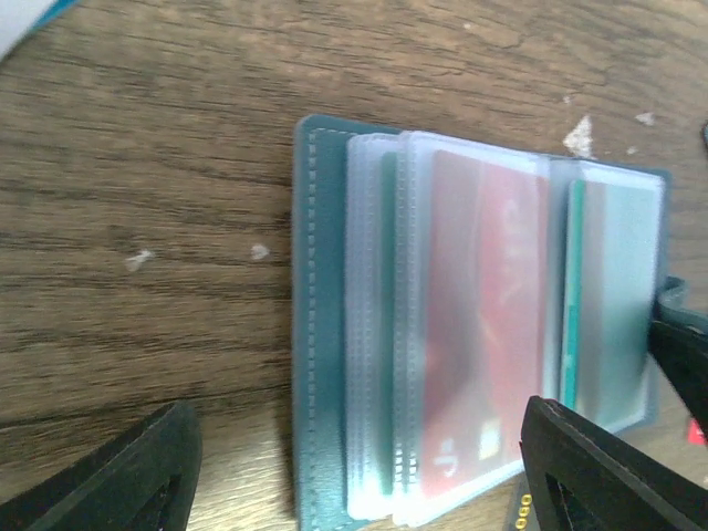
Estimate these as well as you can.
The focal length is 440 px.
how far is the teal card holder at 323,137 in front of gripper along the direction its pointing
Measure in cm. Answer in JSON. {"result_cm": 3}
